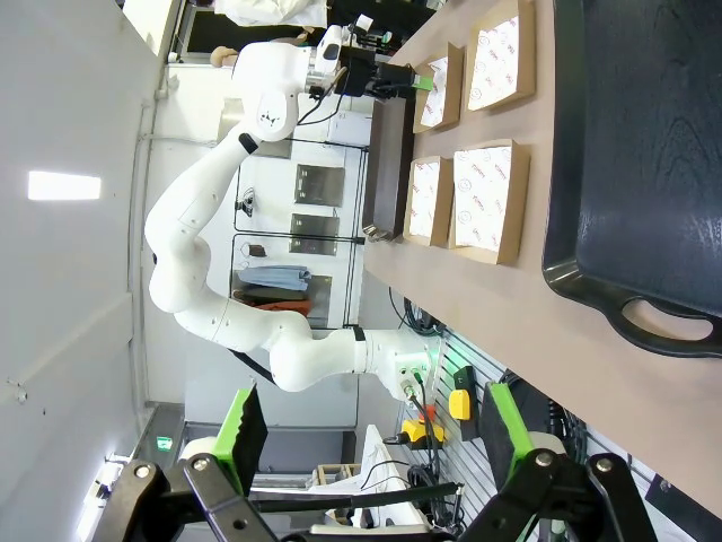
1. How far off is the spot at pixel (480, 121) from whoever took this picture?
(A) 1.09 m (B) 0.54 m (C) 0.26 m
(B) 0.54 m
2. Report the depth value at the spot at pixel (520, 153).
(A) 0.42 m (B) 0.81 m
(A) 0.42 m
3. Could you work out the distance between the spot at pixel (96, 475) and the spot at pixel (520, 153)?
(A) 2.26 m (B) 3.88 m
(B) 3.88 m
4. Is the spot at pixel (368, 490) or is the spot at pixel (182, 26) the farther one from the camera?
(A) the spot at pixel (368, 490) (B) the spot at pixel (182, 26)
(B) the spot at pixel (182, 26)
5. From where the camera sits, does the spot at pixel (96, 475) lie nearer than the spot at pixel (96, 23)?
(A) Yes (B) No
(B) No
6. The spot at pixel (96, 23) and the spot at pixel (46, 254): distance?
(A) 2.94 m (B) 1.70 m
(B) 1.70 m
